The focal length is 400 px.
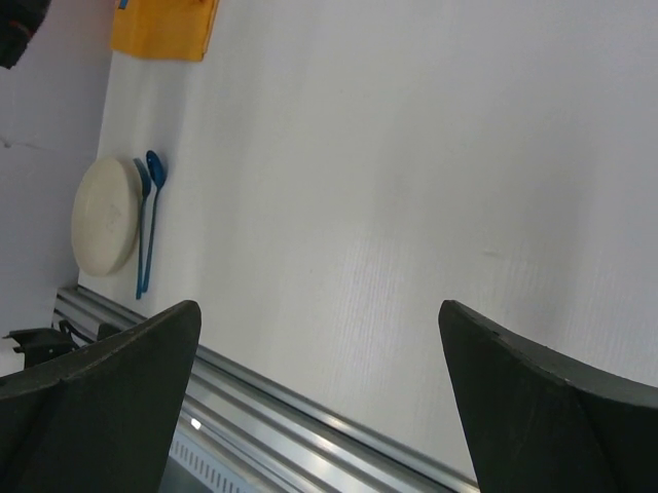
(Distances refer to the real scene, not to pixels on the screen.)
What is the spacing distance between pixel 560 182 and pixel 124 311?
61.3 cm

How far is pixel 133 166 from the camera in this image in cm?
64.0

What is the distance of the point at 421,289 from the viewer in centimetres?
33.9

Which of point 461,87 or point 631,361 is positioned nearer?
point 631,361

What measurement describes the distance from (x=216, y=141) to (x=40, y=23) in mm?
212

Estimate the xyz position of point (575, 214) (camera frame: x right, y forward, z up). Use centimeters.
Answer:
(17.0, 27.5, 2.5)

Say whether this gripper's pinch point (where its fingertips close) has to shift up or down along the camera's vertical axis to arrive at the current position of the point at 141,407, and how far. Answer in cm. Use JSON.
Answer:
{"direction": "down", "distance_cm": 2.0}

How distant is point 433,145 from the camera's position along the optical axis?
34.0cm

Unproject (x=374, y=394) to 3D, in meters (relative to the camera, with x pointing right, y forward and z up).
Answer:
(0.041, 0.359, -0.130)

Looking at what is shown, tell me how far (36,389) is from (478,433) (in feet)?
0.345

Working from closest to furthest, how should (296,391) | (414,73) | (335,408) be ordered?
1. (414,73)
2. (335,408)
3. (296,391)

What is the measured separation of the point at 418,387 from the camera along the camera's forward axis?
335 millimetres

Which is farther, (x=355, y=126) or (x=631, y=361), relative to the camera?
(x=355, y=126)

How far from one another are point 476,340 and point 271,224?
0.354 m

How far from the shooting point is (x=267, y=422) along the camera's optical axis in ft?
1.419

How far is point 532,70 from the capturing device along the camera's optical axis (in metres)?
0.298

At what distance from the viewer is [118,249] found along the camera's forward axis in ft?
2.104

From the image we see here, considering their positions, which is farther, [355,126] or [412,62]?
[355,126]

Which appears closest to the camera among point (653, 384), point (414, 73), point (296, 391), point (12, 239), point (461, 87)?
point (653, 384)

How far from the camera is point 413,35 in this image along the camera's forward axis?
0.358m

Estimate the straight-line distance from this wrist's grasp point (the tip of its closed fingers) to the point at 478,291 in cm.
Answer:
20.1

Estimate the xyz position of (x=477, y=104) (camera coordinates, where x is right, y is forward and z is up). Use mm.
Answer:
(119, 320, 117)

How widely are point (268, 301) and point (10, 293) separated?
0.591 meters

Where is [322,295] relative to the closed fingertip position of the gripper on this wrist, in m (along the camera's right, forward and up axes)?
(-0.003, 0.252, -0.025)

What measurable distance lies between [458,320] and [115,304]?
2.135 ft

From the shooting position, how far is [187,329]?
13.4 cm

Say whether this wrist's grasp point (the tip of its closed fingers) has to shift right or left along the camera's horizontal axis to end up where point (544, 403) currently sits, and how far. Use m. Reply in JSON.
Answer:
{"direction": "right", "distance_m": 0.046}
